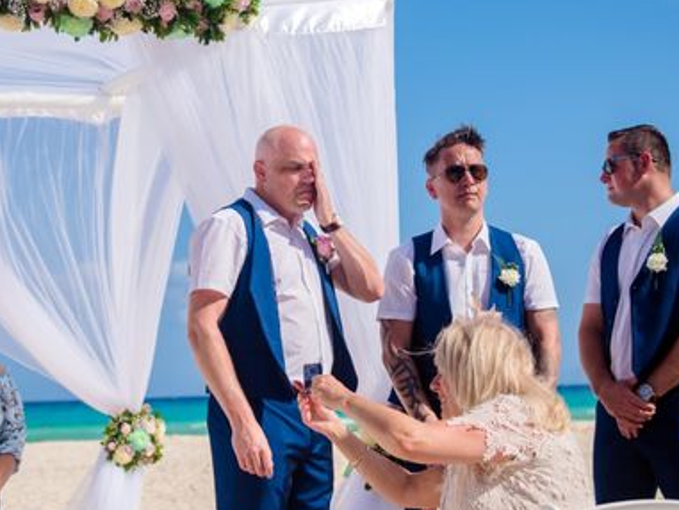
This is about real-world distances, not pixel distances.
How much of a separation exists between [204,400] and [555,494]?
1546 inches

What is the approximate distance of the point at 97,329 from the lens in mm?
6169

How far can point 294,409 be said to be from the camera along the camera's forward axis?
4047 mm

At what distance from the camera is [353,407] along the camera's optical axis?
3.10 meters

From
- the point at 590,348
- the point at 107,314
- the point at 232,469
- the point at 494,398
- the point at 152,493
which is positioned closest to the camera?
the point at 494,398

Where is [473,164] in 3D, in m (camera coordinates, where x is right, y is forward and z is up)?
(0.45, 4.56, 0.30)

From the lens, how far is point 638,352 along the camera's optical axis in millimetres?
4469

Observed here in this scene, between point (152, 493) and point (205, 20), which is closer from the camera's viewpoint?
point (205, 20)

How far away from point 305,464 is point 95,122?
9.08 feet

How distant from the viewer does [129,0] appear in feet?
16.0

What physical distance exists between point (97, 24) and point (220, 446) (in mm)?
1753

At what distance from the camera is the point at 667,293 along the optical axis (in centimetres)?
444

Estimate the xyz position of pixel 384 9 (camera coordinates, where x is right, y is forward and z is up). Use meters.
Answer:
(0.17, 5.21, 0.95)

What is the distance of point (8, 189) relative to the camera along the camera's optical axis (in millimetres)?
6179

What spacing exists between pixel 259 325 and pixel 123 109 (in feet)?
8.02

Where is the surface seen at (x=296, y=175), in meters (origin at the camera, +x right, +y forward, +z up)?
(-0.13, 4.23, 0.25)

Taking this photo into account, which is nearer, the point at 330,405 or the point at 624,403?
the point at 330,405

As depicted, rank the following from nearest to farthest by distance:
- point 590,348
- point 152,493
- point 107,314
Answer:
point 590,348, point 107,314, point 152,493

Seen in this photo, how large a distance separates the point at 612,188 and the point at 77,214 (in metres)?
2.71

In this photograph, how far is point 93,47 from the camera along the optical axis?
19.0 feet

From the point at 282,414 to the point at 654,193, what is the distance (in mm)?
1483

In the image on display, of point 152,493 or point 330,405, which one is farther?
point 152,493

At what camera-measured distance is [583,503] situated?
305cm
